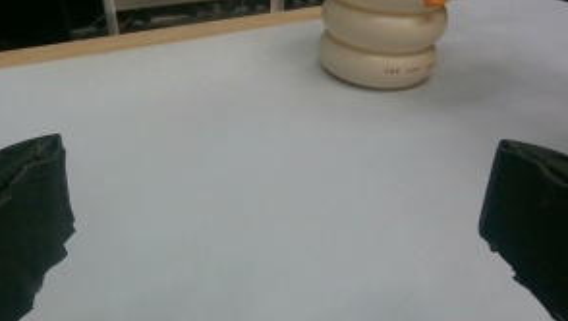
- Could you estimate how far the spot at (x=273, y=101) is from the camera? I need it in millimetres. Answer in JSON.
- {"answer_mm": 336}
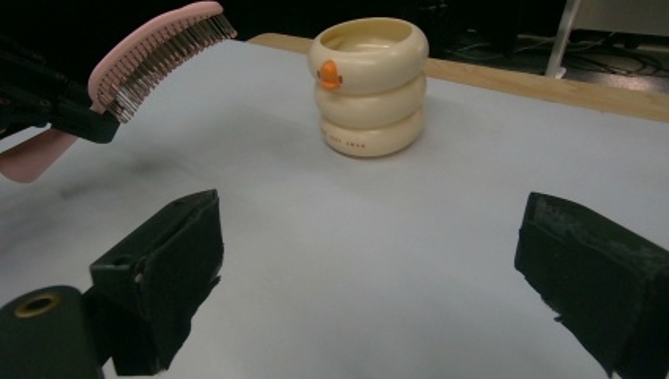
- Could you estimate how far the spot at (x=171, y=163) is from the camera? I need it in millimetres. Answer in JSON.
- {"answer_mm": 360}
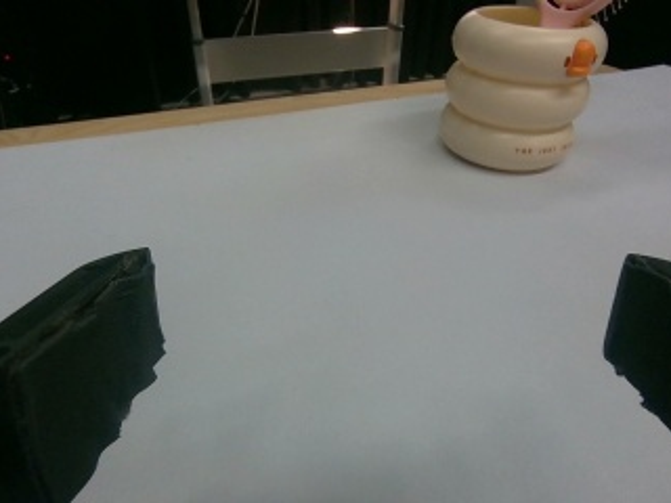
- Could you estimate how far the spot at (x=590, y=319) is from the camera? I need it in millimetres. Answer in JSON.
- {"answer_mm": 219}
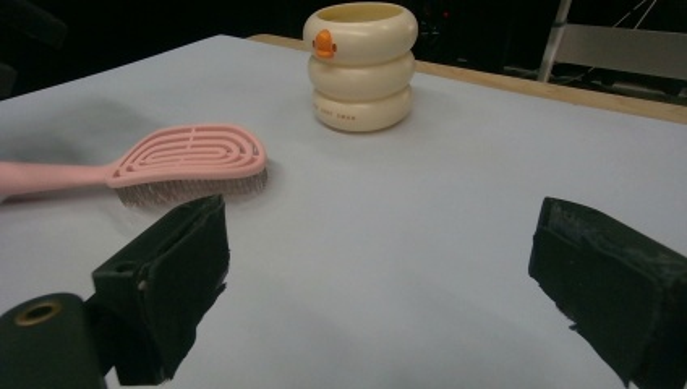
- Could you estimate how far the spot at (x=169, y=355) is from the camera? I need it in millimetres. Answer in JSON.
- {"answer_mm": 65}
